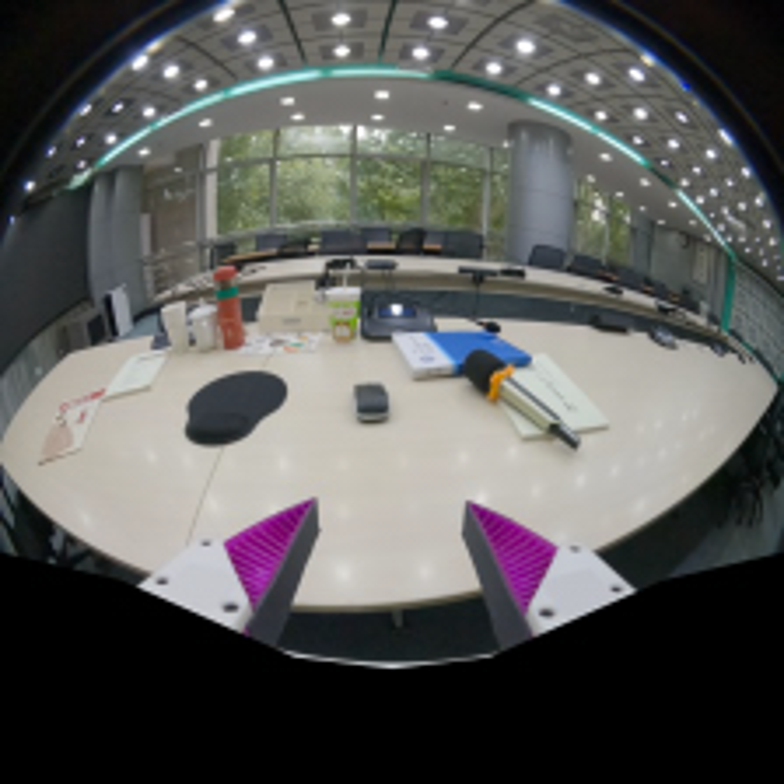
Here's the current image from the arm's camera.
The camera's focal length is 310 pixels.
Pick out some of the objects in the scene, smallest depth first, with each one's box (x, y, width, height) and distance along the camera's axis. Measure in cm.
- black electronic device: [354, 382, 34, 42]; 49.2 cm
- black mouse pad: [186, 371, 101, 73]; 50.5 cm
- white notepad: [500, 354, 109, 84]; 61.2 cm
- blue book: [392, 332, 140, 46]; 66.2 cm
- white paper cup: [161, 301, 28, 53]; 66.9 cm
- red bottle: [214, 266, 31, 84]; 67.0 cm
- white paper cup: [326, 287, 34, 56]; 70.4 cm
- black electronic device: [360, 294, 78, 46]; 83.4 cm
- black electronic device: [588, 312, 46, 20]; 103.2 cm

